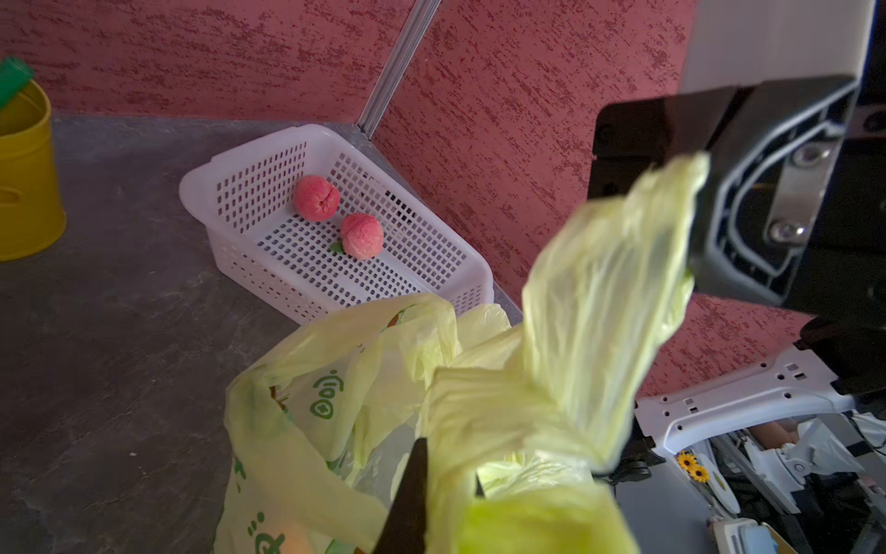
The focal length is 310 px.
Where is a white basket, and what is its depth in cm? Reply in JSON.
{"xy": [426, 243], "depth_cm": 52.4}
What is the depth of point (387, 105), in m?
0.786
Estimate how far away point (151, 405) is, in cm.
25.7
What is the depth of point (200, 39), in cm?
40.9
